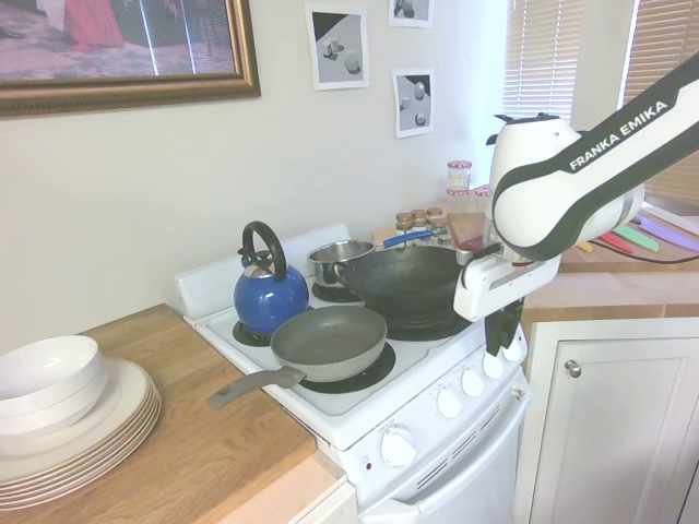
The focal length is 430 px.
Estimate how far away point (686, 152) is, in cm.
33.1
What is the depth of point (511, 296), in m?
0.61
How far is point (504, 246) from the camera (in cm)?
56.5
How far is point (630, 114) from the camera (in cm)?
34.7
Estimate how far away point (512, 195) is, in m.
0.43
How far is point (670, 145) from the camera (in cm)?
33.2
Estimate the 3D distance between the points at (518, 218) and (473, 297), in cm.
15.6
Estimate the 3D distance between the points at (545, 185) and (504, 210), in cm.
4.9
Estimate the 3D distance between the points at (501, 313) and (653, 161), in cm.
32.2
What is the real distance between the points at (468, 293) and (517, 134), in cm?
20.5
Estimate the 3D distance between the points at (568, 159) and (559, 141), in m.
0.12
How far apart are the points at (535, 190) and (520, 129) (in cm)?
13.2
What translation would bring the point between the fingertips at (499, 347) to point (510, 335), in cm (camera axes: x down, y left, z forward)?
-2.1, -1.3, -1.1
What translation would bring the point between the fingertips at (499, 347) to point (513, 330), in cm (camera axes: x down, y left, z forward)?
-3.0, -1.7, -1.5
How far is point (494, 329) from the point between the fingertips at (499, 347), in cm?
5.4
